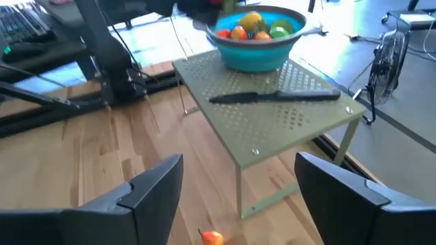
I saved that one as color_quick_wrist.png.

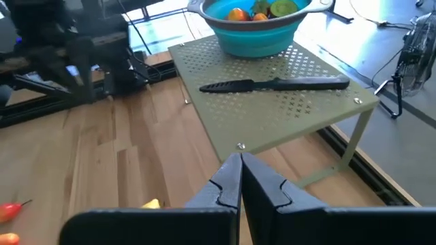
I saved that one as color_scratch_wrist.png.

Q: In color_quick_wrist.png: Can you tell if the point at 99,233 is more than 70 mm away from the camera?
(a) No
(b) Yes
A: (a) No
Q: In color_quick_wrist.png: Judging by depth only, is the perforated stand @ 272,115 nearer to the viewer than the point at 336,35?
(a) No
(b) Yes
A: (b) Yes
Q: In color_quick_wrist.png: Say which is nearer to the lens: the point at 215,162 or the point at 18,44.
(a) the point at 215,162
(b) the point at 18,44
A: (a) the point at 215,162
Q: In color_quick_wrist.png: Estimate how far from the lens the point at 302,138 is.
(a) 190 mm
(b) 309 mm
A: (b) 309 mm
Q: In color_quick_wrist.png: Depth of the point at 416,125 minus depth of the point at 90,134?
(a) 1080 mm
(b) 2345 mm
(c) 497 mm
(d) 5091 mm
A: (a) 1080 mm
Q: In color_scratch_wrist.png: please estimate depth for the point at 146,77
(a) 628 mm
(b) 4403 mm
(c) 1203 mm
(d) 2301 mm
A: (a) 628 mm
